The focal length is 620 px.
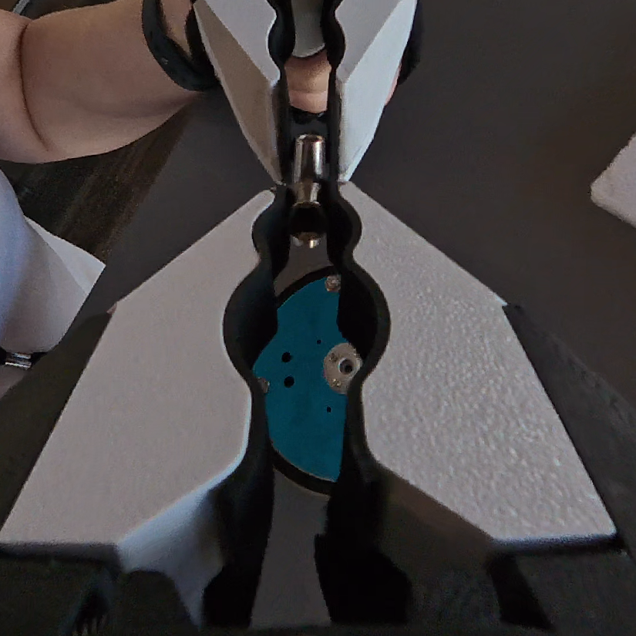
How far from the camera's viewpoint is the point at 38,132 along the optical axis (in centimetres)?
42.3

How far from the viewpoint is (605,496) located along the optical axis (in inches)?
2.82

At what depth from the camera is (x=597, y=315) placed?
0.248 m

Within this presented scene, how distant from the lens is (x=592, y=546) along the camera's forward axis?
0.221ft

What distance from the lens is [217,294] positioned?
9.9cm

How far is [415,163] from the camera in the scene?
0.292 metres

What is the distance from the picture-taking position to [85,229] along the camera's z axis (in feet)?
5.995

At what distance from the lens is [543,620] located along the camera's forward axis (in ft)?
0.203
